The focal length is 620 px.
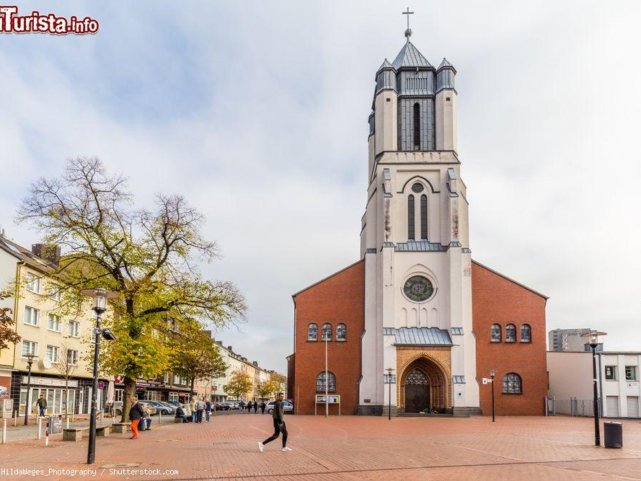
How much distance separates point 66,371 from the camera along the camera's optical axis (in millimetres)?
40231

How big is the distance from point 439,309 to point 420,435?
86.3ft

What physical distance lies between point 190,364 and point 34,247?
24487 mm

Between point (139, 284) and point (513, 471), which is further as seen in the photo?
point (139, 284)

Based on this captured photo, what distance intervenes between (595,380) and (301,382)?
3169 cm

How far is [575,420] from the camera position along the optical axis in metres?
40.4

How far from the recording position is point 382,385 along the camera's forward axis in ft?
158

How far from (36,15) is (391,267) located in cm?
4266

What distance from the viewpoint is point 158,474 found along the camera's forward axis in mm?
12936

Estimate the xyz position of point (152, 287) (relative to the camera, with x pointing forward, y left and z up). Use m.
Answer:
(26.63, 7.26, -2.02)

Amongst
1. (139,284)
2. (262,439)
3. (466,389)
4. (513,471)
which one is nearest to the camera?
(513,471)

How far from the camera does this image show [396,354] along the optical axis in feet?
157

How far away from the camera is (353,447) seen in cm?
1939

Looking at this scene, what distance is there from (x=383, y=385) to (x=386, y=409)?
69.6 inches

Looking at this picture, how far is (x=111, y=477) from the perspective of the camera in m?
12.5

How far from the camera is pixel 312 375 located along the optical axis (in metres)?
49.8

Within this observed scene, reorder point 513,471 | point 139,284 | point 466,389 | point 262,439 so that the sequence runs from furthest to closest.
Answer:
point 466,389
point 139,284
point 262,439
point 513,471

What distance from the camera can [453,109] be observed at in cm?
5364

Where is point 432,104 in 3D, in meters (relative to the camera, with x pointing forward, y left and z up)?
(54.93, -9.95, 12.00)

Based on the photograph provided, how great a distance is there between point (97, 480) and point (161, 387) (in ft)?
212

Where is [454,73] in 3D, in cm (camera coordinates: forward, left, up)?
(5512, -1190, 1485)

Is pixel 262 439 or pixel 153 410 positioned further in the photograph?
pixel 153 410

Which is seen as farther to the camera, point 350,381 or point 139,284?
point 350,381
